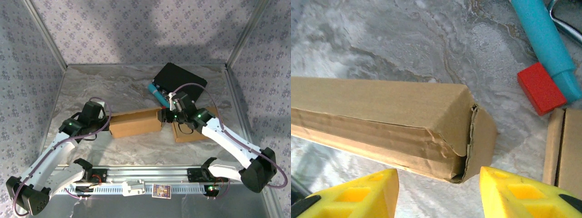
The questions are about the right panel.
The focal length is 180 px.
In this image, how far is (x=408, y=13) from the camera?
14.55 inches

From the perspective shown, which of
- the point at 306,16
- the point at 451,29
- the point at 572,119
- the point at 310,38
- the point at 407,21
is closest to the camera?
the point at 572,119

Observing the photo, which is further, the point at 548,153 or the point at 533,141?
the point at 533,141

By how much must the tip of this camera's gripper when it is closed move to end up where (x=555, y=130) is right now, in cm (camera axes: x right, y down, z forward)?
(12.1, -1.4, 8.8)

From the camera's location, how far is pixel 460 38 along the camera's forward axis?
1.011 feet

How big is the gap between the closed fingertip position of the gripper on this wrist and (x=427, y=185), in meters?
0.20

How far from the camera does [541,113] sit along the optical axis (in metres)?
0.22

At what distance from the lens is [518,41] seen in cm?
26.8

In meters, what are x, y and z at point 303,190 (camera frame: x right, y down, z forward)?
(-0.294, 0.179, 0.389)

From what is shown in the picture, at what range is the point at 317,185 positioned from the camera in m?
0.38

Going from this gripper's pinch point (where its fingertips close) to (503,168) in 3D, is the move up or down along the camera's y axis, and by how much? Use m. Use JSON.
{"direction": "down", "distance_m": 0.046}

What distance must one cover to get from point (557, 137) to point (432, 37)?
0.26 meters

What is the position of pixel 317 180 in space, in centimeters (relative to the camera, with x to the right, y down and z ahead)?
(-25.8, 15.4, 37.8)

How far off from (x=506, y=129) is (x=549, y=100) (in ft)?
0.22

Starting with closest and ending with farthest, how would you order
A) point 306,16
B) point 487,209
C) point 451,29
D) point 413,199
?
point 487,209 < point 413,199 < point 451,29 < point 306,16

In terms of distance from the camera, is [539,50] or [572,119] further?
[539,50]

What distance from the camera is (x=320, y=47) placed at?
47.4 centimetres

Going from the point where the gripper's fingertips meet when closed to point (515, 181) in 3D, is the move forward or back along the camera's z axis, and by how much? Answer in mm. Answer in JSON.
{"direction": "back", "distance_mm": 20}

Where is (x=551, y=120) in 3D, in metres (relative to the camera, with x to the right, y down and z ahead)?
(0.134, 0.013, 0.205)

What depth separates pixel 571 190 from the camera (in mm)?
164

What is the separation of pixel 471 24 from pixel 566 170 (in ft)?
0.83

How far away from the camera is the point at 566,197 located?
0.06 m

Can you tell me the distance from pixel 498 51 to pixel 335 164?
1.252ft

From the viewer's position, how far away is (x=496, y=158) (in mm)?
247

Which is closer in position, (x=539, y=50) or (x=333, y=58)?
(x=539, y=50)

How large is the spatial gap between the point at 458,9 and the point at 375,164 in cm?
32.1

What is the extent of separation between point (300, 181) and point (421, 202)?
31.0cm
